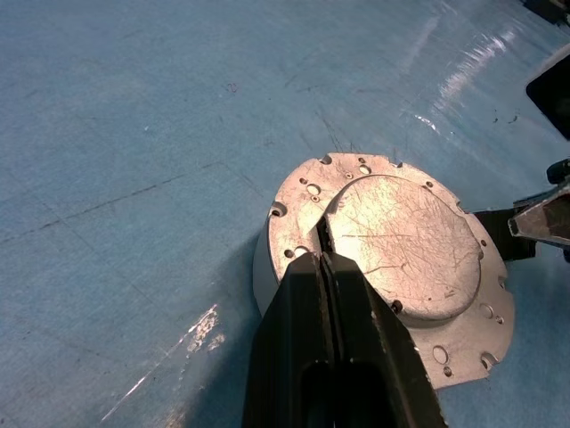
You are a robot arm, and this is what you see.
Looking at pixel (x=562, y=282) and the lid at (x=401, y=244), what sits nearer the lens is the lid at (x=401, y=244).
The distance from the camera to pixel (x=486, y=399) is 5.8 in.
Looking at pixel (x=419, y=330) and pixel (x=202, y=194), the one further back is pixel (x=202, y=194).
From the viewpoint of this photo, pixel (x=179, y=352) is 4.6 in away.
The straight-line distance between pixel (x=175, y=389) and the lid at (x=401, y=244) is 3.4 in.
